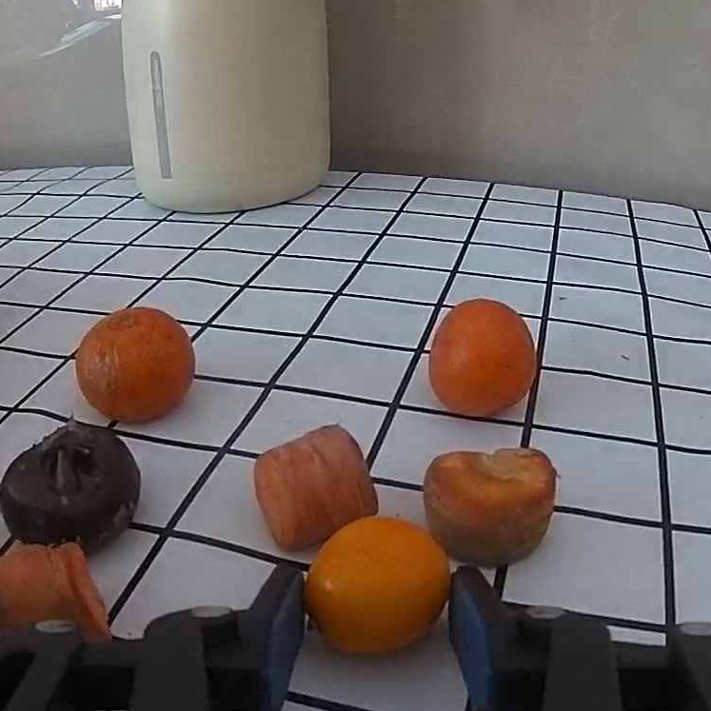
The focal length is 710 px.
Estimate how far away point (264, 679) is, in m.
0.093
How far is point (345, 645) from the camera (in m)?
0.139
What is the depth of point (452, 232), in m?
0.389
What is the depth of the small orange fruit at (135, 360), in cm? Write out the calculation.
Actual span ≈ 3.9 cm
Endpoints: (135, 307), (135, 422)
Span in pixels = 422 - 307 = 115 px
Distance from the camera = focal length × actual span / span in pixels = 710 × 3.9 / 115 = 24.1 cm
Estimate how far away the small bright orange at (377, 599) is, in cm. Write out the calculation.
Actual span ≈ 2.8 cm
Endpoints: (377, 516), (377, 652)
Span in pixels = 652 - 516 = 136 px
Distance from the camera = focal length × actual span / span in pixels = 710 × 2.8 / 136 = 14.6 cm
